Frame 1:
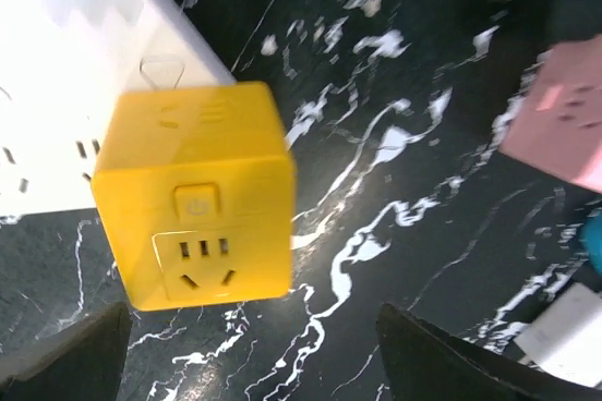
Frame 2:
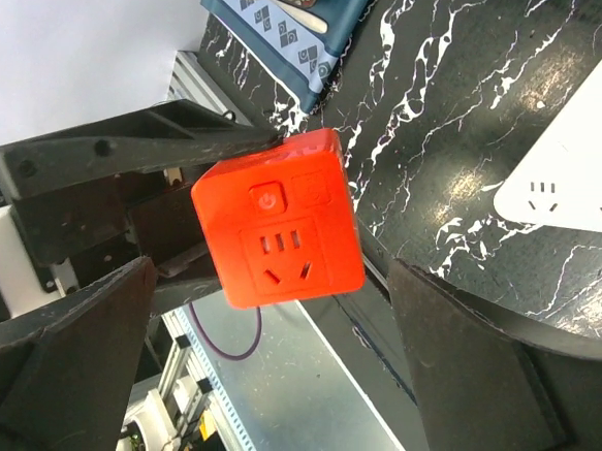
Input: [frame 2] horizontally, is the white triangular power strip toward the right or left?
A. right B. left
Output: A.
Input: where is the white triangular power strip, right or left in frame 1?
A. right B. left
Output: B.
